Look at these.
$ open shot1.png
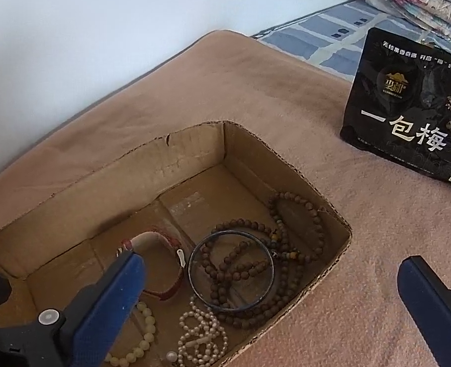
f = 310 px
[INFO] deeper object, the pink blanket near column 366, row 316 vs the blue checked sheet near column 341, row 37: The blue checked sheet.
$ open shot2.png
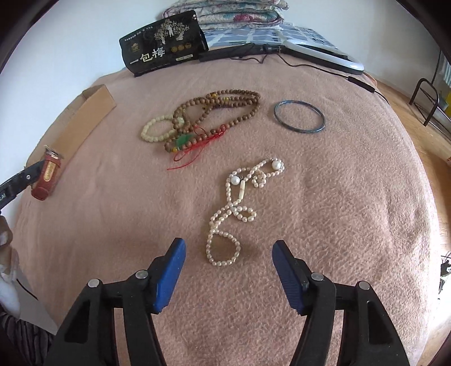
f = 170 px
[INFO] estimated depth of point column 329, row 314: 4.7 cm.
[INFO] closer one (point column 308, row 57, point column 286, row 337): Point column 286, row 337.
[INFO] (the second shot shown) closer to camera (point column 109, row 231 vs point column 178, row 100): Point column 109, row 231.
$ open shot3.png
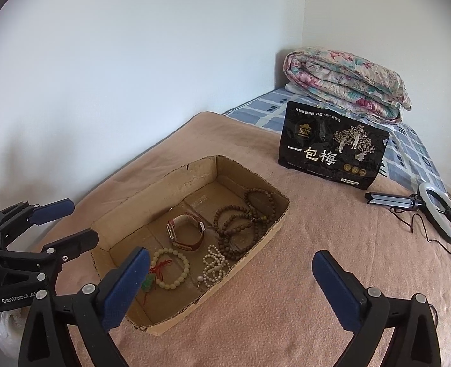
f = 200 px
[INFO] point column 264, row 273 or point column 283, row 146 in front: Point column 264, row 273.
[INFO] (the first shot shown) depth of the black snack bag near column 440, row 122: 27.9 cm.
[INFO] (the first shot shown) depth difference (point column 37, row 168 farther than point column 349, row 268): 7.0 cm.
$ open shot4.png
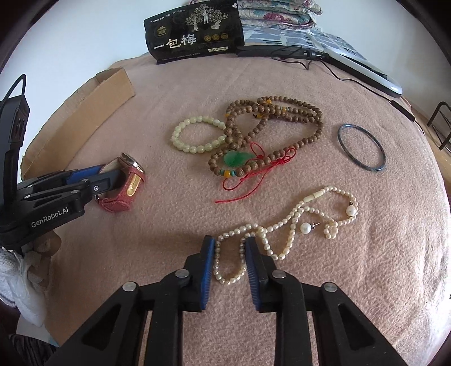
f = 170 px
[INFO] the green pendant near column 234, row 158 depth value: 15.0 cm.
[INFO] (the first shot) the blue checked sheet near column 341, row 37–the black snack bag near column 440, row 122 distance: 43.4 cm.
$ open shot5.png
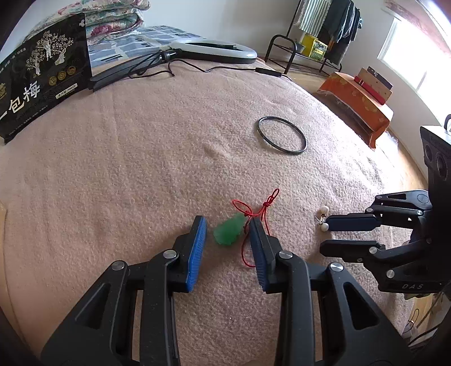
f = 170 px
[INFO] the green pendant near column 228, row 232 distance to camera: 12.3 cm.
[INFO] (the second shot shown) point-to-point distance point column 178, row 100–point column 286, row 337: 33.0 cm.
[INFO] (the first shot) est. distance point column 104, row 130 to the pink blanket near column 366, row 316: 35.7 cm.
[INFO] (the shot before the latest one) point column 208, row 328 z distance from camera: 9.4 cm.
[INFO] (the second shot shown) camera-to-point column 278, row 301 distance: 11.0 cm.
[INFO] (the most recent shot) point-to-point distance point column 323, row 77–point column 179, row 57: 258.9 cm.
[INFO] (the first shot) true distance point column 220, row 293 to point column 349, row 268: 11.8 cm.
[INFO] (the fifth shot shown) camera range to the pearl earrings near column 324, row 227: 14.0 cm.
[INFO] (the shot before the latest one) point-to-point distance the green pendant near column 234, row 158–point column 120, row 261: 13.5 cm.
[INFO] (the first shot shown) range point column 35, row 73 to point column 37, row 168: 11.8 cm.
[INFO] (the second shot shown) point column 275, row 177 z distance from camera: 15.8 cm.
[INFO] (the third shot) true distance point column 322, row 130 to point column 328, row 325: 35.2 cm.
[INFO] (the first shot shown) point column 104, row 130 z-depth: 36.7 cm.
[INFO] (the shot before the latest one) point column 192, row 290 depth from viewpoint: 6.9 cm.
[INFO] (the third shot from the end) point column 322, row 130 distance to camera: 36.0 cm.
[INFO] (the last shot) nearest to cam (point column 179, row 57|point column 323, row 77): Point column 179, row 57.
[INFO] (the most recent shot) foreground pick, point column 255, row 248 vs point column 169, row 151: Point column 255, row 248.
